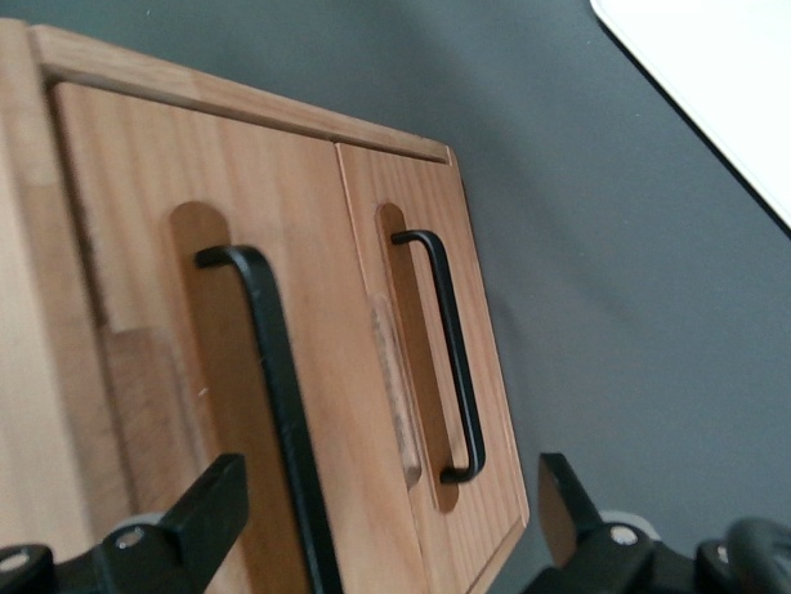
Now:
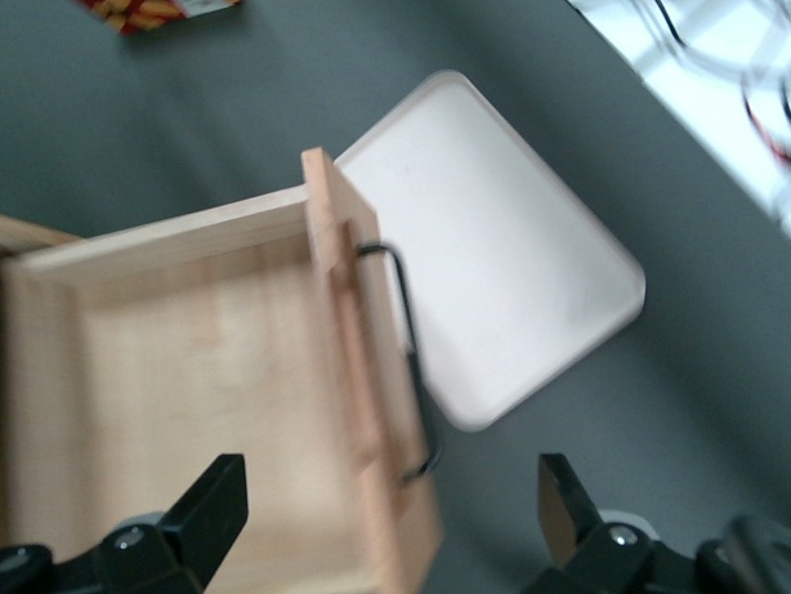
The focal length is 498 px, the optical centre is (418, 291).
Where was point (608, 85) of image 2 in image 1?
out of view
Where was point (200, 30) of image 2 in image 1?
out of view
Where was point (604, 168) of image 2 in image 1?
out of view
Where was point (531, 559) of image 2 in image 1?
out of view
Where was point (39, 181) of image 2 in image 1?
[198, 19]
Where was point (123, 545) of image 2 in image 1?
on the gripper
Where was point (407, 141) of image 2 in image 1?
out of view
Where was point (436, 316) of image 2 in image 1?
out of view
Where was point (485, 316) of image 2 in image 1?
out of view
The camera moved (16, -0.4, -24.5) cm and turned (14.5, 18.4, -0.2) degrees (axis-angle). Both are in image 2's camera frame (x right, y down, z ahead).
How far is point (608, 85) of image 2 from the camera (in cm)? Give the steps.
In image 1: out of view, so can't triangulate
Depth by eye ≈ 59.4 cm
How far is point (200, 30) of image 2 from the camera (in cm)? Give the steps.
In image 1: out of view, so can't triangulate
Depth by eye ≈ 72.3 cm
